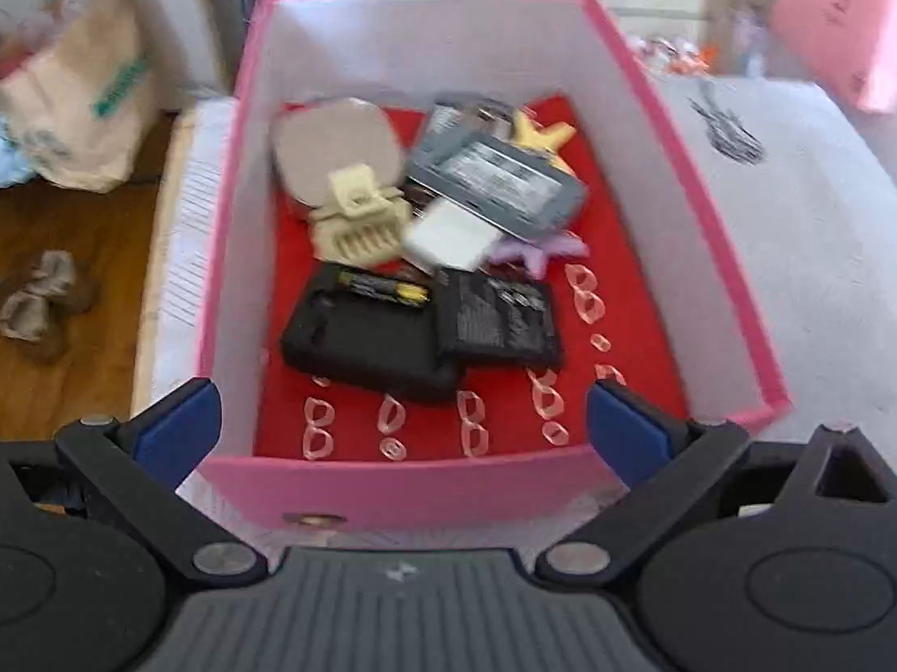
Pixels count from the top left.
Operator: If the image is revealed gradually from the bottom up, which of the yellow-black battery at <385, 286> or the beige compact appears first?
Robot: the yellow-black battery
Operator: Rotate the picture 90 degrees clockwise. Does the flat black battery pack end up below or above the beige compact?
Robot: below
